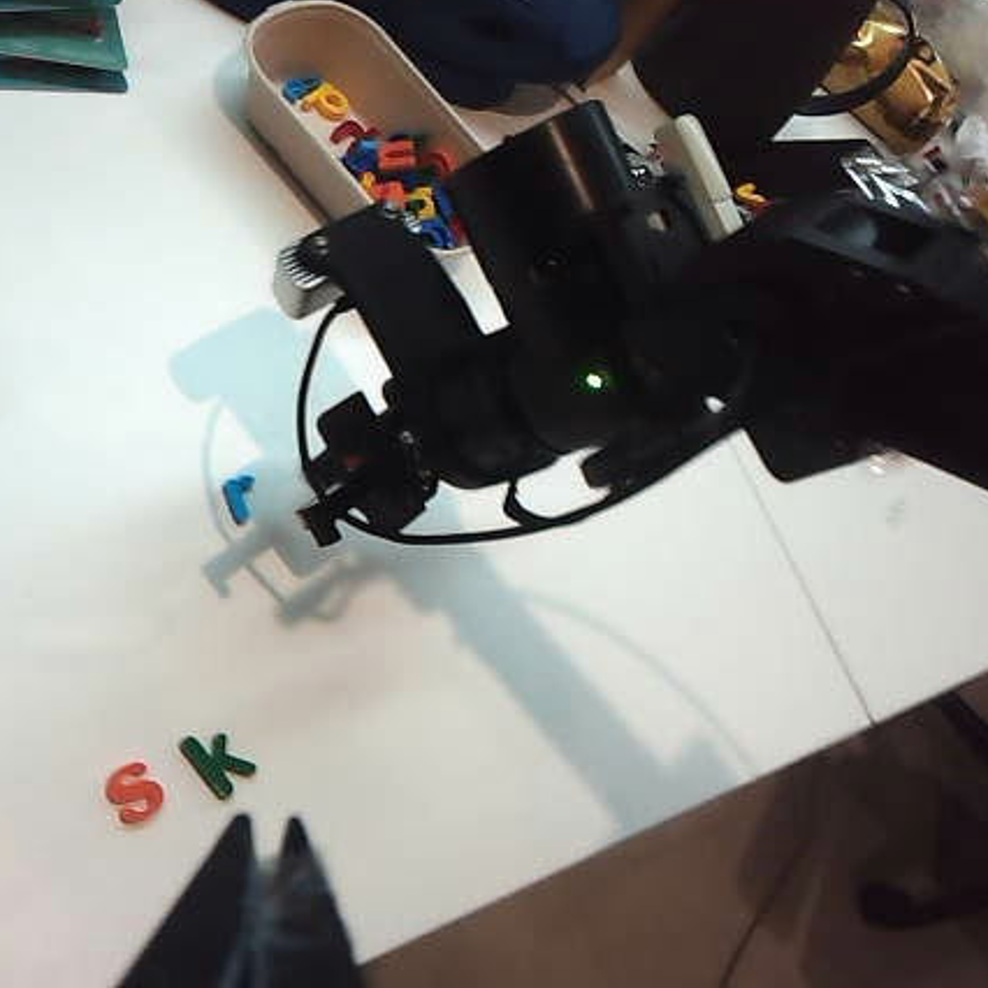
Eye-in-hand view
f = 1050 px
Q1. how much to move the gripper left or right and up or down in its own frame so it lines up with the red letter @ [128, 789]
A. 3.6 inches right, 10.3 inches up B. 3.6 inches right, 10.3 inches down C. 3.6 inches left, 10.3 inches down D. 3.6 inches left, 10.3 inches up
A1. C

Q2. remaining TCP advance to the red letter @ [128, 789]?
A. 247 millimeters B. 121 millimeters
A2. A

